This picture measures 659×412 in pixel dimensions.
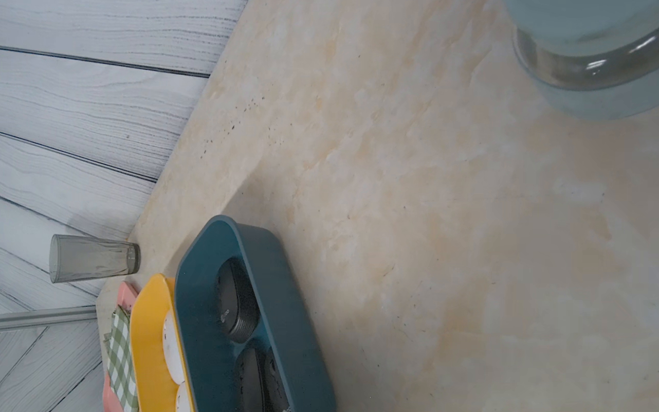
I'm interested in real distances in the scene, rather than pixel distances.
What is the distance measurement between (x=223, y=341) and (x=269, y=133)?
240 mm

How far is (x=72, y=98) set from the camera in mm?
493

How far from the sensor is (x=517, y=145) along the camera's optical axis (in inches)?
9.28

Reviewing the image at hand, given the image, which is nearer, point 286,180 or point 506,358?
point 506,358

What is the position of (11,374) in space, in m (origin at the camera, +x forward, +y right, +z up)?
(0.711, -0.708, -0.347)

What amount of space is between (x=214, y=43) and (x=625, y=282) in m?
0.508

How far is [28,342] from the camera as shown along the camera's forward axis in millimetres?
752

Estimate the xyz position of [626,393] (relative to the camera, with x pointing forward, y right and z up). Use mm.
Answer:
(187, 159, -94)

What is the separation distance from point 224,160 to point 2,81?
30.5 centimetres

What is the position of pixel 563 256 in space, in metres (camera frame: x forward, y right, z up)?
(0.213, 0.139, -0.029)

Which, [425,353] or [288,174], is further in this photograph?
[288,174]

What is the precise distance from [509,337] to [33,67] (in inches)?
23.97

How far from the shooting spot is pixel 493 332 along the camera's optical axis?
234 millimetres

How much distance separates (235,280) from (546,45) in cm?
34.2

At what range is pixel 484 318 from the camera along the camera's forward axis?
0.238m

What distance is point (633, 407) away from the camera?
7.29 inches

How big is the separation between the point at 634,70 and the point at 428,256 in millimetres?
154

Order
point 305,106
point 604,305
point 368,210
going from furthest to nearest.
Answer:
point 305,106
point 368,210
point 604,305

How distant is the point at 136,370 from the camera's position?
47.8 cm

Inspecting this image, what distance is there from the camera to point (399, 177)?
292mm

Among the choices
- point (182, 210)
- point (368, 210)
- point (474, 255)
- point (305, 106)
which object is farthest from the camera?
point (182, 210)

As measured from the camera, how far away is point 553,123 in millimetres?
223
